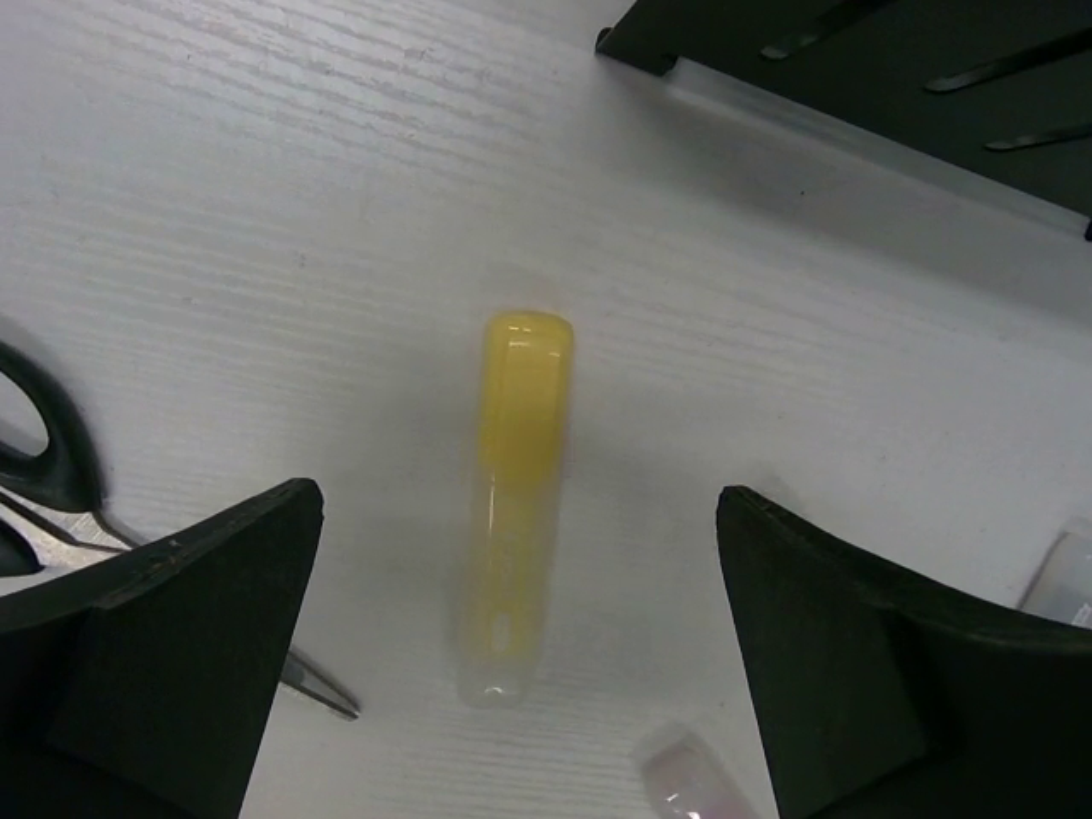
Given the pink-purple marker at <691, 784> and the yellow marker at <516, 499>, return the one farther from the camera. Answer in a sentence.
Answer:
Depth comparison of the pink-purple marker at <691, 784> and the yellow marker at <516, 499>: the farther is the pink-purple marker.
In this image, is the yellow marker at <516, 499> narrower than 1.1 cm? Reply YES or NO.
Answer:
NO
